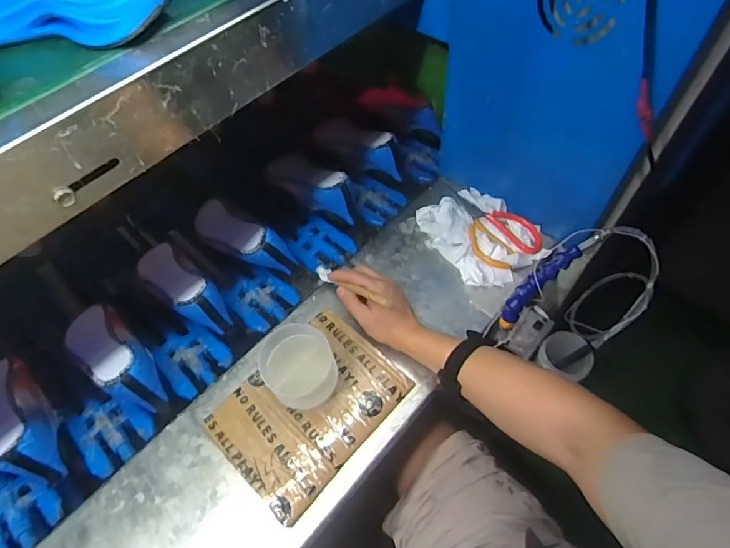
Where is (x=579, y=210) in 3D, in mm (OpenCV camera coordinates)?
(329, -98, 664)

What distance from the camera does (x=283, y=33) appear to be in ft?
1.444

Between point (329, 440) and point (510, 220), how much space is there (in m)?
0.466

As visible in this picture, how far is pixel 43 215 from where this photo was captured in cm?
36.6

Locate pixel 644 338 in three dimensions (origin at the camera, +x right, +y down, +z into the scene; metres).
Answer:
(0.976, 0.226, 1.514)

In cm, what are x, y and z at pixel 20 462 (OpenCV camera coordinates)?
(-43.2, 23.7, 54.4)

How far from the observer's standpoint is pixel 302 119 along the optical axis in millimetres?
1066

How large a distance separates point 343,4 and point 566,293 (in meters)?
0.621

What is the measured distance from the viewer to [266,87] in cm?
46.4

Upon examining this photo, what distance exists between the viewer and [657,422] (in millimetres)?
1612

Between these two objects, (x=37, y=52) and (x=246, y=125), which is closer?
(x=37, y=52)

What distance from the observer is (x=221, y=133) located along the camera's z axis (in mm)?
981

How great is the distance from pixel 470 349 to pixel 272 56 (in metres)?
0.398

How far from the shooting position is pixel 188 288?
65.6 centimetres

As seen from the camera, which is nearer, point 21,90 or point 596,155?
point 21,90

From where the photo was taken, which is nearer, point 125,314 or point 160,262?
point 160,262

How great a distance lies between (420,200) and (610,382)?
1.336 m

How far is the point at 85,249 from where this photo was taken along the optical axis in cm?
96.2

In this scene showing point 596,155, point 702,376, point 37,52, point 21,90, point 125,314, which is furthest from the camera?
point 702,376

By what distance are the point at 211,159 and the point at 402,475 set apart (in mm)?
778

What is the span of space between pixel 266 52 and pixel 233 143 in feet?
2.005

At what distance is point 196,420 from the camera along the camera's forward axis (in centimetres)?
58.9

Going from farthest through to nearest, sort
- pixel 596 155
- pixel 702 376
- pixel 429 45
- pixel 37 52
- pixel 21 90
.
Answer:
pixel 702 376 > pixel 429 45 > pixel 596 155 > pixel 37 52 > pixel 21 90
